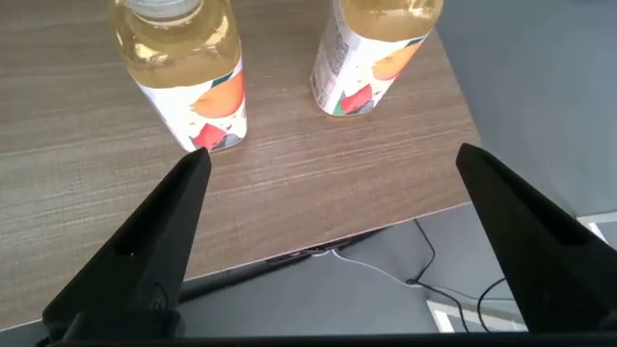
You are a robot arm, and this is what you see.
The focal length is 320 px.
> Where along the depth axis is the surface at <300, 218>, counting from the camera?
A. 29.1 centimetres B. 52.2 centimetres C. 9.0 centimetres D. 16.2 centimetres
A
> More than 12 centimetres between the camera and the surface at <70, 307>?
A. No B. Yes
A
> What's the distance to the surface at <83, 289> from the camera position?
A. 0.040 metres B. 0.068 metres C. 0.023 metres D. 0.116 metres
B
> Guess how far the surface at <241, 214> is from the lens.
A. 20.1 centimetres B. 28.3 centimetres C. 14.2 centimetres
B
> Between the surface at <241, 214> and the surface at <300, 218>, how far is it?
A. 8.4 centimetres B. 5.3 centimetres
B
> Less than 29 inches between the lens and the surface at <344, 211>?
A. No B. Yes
B
